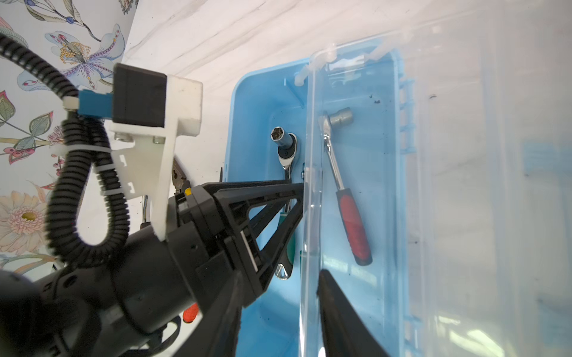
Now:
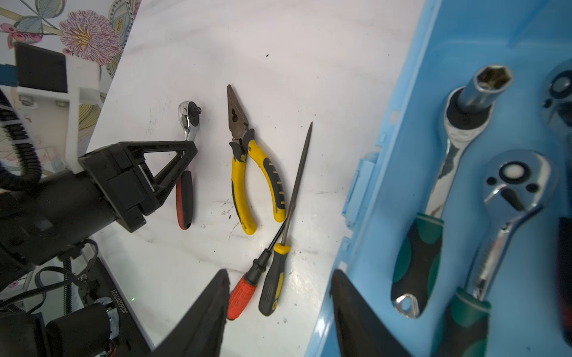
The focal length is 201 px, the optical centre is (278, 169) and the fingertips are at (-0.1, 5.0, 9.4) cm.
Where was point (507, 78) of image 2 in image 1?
[282, 131]
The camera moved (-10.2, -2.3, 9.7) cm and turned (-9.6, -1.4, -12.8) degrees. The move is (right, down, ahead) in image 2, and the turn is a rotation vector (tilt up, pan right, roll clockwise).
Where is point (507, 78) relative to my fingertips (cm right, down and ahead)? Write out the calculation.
In image 1: (282, 131)
Lens distortion: small
With the camera's turn undone = (282, 131) rotated by (9.6, 1.4, 12.8) degrees = (300, 97)
Disparity in x = 300 − 507 = -207 px
Pixels from centre = 300 − 278 = 22 px
Depth = (focal length × move right − pixels from centre × move ahead) / disparity = (201 × (-10.2) − 22 × 9.7) / (-207) = (-2050.2 − 213.4) / (-207) = -2263.6 / (-207) = 10.9 cm
Right of the camera ≈ 12.5 cm
Down from the camera ≈ -4.6 cm
From the fingertips = (right, down, depth) − fingertips = (12.5, -4.6, 10.9) − (-0.1, 5.0, 9.4) = (12.6, -9.6, 1.5) cm
Is that point where the fingertips would close? no
